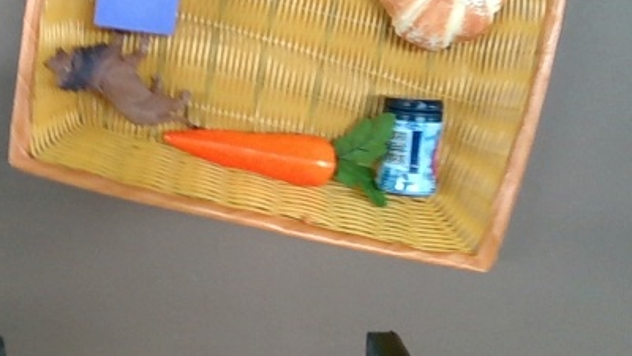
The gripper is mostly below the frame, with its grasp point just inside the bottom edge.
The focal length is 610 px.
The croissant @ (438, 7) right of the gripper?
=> Yep
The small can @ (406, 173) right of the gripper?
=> Yep
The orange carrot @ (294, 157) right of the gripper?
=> Yep
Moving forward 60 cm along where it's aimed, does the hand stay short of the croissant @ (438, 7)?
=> Nope
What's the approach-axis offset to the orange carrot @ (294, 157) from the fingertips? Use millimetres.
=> Around 335 mm forward.
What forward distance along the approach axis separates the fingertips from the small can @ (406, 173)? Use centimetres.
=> About 32.4 cm.
